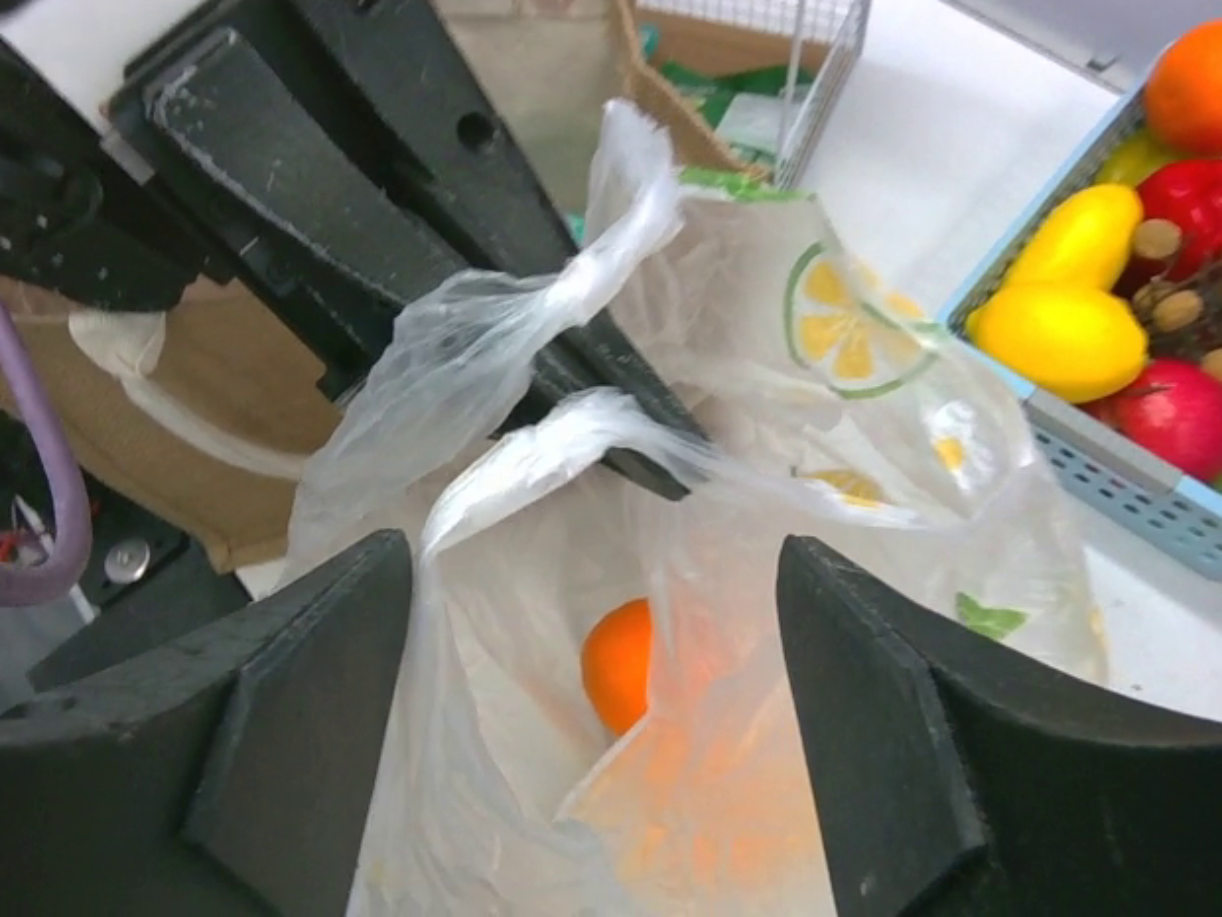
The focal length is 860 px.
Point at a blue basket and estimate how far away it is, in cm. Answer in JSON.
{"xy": [1152, 497], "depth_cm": 44.9}
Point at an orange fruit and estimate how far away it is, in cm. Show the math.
Pixel: (1221, 87)
Endpoints: (1221, 20), (1221, 152)
Size in pixels = 152 - 20 = 132 px
Real size: about 7.3 cm
Distance = focal length * real size / size in pixels = 860 * 7.3 / 132 = 47.6 cm
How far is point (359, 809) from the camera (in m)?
0.12
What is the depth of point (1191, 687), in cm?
45.2
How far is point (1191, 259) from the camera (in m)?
0.47
